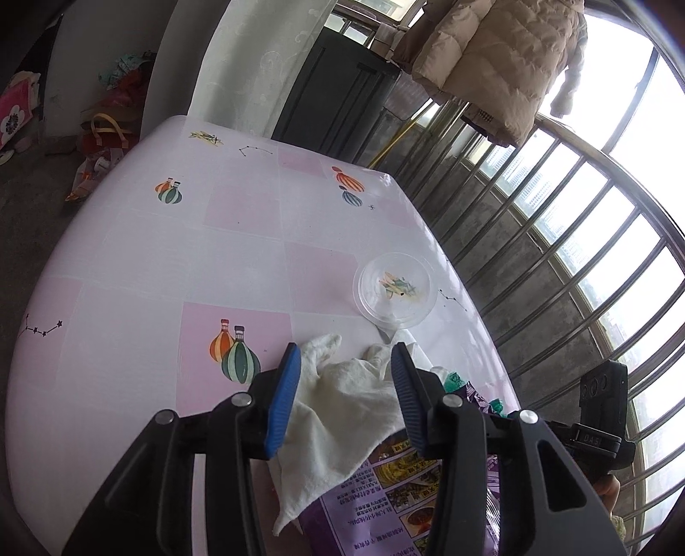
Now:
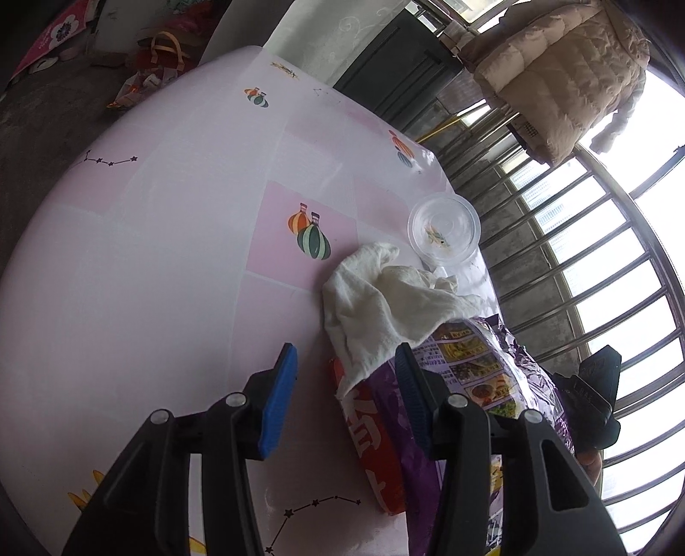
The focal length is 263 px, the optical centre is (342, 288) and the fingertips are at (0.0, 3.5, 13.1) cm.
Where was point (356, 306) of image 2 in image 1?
[291, 430]
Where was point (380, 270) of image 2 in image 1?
[318, 374]
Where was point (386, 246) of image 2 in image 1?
[322, 343]
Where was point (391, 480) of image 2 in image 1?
out of view
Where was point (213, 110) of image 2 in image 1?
[123, 230]
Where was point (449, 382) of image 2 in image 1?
[383, 512]
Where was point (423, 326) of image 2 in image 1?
[358, 449]
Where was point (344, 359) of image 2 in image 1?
[279, 493]
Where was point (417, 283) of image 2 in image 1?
[360, 383]
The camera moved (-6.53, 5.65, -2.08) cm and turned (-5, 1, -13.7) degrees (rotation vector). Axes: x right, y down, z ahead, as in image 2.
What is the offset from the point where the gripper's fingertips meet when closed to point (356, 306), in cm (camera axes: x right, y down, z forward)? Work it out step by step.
Same point in image 1: (291, 430)
Lens distortion: too large to triangulate
Estimated depth ≈ 17.9 cm
Right of the camera = (x - centre x) * depth / focal length = (356 - 342) * 17.9 / 263 = 1.0 cm
Down from the camera = (y - centre y) * depth / focal length = (306 - 288) * 17.9 / 263 = 1.2 cm
Offset = (right, down, depth) - fingertips = (1.0, 1.2, 17.9) - (0.0, 3.5, 13.1) = (1.0, -2.3, 4.8) cm
Between the fingers? no
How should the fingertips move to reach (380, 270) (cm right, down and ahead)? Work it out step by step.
Same point in image 1: (318, 374)
Lens distortion: small
Corrected for the turn = (318, 374) rotated by (5, -1, 13.7) degrees = (297, 341)
Disparity in x = 297 - 380 = -83 px
Pixels from centre = 297 - 342 = -45 px
Depth = (focal length * move right - pixels from centre * move ahead) / disparity = (263 * (-6.53) - (-45) * (-2.08)) / (-83) = (-1717.39 - 93.6) / (-83) = -1810.99 / (-83) = 21.8 cm
Right of the camera = (x - centre x) * depth / focal length = (380 - 342) * 21.8 / 263 = 3.1 cm
Down from the camera = (y - centre y) * depth / focal length = (270 - 288) * 21.8 / 263 = -1.5 cm
Offset = (right, down, depth) - fingertips = (3.1, -1.5, 21.8) - (0.0, 3.5, 13.1) = (3.1, -5.0, 8.7) cm
Between the fingers? no
